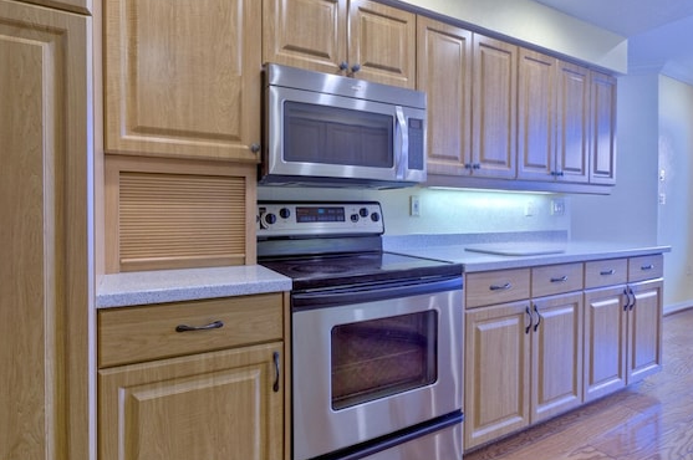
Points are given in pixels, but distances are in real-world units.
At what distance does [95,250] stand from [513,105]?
7.24 ft

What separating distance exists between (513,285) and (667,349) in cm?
248

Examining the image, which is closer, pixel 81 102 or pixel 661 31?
pixel 81 102

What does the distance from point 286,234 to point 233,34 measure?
84 cm

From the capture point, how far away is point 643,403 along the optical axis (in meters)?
2.43

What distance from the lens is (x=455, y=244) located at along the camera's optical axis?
2.49m

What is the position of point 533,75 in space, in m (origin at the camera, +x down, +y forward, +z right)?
(-0.93, 2.36, 1.11)

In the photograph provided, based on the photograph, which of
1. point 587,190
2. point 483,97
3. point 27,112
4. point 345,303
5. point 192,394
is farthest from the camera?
point 587,190

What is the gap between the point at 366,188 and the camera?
205 centimetres

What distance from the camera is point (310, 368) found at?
132 cm

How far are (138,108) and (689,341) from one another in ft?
14.9

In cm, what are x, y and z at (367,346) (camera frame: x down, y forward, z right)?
(44, 147, 8)

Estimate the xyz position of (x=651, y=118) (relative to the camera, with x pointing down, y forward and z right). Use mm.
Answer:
(-1063, 3811, 2889)

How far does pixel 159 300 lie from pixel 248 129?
74 cm

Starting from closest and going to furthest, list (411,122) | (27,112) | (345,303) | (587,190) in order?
(27,112)
(345,303)
(411,122)
(587,190)

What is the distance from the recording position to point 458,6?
6.52 feet

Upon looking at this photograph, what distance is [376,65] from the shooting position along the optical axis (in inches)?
70.2

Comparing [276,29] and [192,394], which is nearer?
[192,394]

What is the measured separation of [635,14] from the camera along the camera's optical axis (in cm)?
244

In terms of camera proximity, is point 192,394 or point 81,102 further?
point 192,394

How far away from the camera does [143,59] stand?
1308 millimetres

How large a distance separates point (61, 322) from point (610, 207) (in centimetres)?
423

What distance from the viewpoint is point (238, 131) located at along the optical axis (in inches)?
58.3
